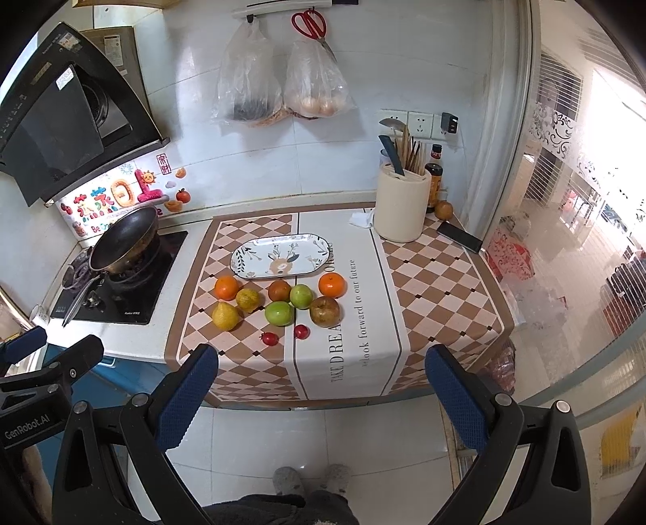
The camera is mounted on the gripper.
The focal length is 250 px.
(1) Distance from the spot at pixel (319, 194) to the brown pear at (325, 311)? No need to be exact. Don't use digits.
Solution: Nineteen inches
(2) The brown pear at (325, 311) closer than 40 inches to the lens?
Solution: Yes
(3) So which is further, the spot at pixel (149, 133) or the spot at pixel (488, 214)?
Solution: The spot at pixel (488, 214)
